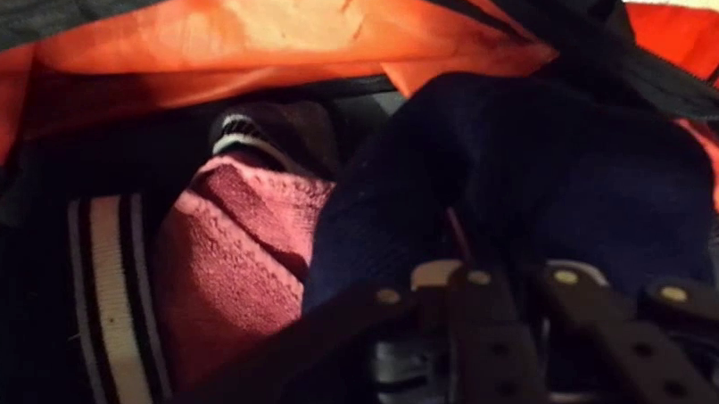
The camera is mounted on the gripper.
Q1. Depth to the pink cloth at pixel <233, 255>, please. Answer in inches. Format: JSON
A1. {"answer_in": 12.3}

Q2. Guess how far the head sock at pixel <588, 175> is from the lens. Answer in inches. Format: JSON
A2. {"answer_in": 6.3}

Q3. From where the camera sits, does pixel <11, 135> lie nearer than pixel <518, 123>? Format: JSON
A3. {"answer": false}

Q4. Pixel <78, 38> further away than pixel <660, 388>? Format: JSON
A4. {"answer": true}

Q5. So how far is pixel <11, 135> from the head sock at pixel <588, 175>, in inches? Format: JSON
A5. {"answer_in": 10.7}

